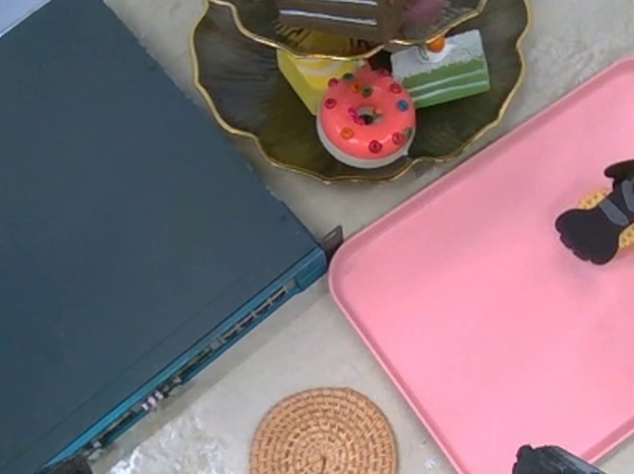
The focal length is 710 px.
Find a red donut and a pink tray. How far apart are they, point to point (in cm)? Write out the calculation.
Red donut: pixel (368, 106), depth ≈ 48.1 cm
Pink tray: pixel (517, 336), depth ≈ 49.0 cm
Gap in the image plane ≈ 18.8 cm
Depth gap = 49.0 - 48.1 = 0.9 cm
Total distance = sqrt(gap in the image plane^2 + depth gap^2) = sqrt(18.8^2 + 0.9^2) = 18.8 cm
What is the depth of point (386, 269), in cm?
50.5
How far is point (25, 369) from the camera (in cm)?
46.3
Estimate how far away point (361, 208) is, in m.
0.518
